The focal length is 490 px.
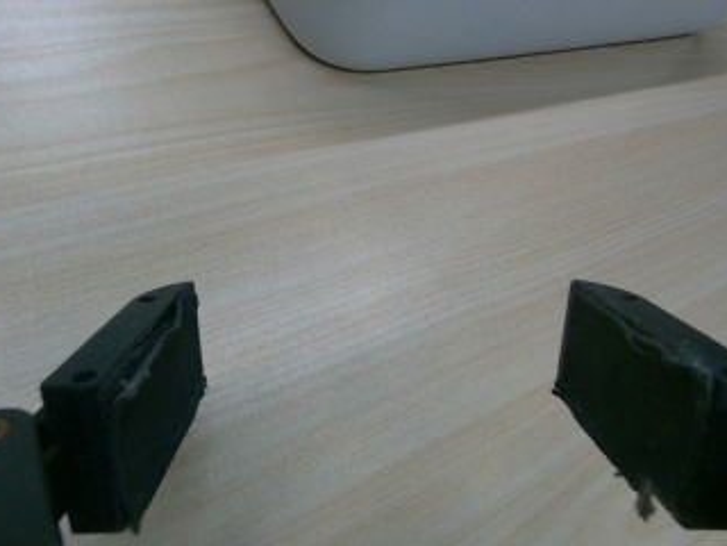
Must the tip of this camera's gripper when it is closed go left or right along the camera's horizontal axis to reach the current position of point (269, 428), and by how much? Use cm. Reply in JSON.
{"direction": "left", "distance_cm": 2.8}

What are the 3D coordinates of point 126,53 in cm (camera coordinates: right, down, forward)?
(-8.3, -7.6, 16.7)

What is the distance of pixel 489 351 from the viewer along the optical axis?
0.153 meters

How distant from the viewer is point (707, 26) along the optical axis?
298mm

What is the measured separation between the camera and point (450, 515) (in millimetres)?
124

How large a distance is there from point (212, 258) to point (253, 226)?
0.017 m

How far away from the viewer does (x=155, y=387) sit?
2.96 inches

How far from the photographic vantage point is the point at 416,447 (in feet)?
0.428

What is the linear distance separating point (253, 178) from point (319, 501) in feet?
0.319

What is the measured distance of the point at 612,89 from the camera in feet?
0.846

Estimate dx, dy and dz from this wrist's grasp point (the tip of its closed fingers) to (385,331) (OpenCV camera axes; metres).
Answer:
(0.001, 0.009, 0.031)

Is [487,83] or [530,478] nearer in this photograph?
[530,478]

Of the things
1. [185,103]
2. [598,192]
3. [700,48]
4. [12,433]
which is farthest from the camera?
[700,48]

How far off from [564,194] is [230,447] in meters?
0.160

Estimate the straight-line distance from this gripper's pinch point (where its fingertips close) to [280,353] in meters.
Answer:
0.035

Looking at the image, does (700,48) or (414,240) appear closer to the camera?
(414,240)

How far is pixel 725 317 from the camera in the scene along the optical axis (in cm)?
19.7

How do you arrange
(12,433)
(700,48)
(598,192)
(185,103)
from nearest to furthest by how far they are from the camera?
(12,433)
(185,103)
(598,192)
(700,48)

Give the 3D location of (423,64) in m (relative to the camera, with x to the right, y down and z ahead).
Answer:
(0.026, -0.090, 0.214)

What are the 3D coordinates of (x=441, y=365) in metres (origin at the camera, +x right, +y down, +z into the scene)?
(0.023, 0.027, 0.145)

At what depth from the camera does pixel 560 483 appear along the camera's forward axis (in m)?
0.138

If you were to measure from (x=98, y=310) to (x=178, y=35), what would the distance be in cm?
11.4

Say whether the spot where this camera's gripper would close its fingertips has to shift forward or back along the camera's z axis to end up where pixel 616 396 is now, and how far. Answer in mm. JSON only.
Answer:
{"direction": "back", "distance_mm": 32}

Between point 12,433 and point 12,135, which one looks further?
point 12,135

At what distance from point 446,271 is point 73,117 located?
4.98 inches

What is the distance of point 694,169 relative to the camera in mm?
244

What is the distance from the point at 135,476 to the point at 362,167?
0.426ft
